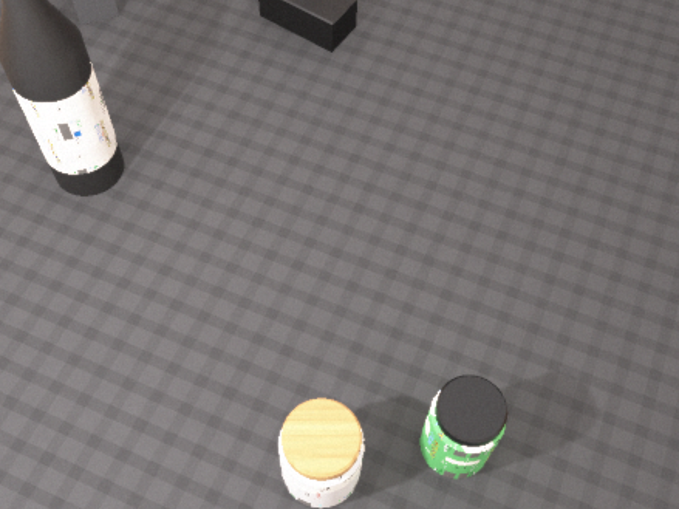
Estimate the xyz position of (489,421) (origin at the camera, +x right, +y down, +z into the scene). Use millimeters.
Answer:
(120, 133, 636)

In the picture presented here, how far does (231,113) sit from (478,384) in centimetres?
45.3

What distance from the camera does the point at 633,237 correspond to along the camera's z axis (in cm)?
85.2

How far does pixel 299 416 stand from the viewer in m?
0.64

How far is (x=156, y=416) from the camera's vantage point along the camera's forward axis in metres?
0.74

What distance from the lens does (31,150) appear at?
0.89 meters

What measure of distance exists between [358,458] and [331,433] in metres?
0.03

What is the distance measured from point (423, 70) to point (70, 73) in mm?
430

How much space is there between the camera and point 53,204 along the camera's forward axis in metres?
0.85

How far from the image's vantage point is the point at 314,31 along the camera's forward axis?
96.6 cm

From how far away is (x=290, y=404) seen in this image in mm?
747

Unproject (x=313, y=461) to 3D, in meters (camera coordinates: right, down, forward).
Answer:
(-0.021, 0.162, 0.623)

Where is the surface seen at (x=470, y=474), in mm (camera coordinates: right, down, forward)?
(116, 194, 705)

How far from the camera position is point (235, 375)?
29.94 inches

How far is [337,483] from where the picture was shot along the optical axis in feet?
2.08
